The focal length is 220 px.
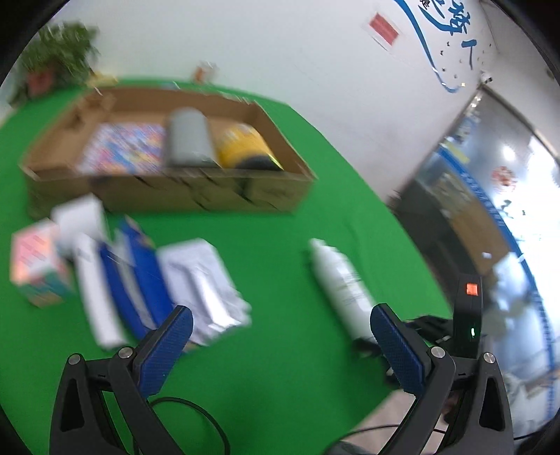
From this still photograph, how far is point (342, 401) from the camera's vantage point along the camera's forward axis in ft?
0.65

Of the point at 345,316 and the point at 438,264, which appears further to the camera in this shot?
the point at 438,264

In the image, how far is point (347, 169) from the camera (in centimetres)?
67.4

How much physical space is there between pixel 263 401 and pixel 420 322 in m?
0.21

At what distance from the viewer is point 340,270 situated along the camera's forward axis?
0.917ft

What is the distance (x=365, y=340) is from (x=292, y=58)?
1185 mm

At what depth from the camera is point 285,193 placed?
1.031 ft

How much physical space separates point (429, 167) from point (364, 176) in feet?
3.47

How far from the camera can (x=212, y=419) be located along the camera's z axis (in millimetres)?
140

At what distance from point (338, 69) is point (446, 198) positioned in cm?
192.9

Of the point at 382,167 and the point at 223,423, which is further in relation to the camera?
the point at 382,167

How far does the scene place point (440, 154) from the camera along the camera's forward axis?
1857mm

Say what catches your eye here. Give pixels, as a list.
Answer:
- white wall (280, 53)

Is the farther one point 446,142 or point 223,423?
point 446,142

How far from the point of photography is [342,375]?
0.22 m

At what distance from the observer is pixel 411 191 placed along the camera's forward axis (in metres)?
2.28

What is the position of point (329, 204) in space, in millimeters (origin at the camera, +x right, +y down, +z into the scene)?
(105, -84, 453)

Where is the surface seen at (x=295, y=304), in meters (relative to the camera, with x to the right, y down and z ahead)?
(0.019, 0.076, 0.262)
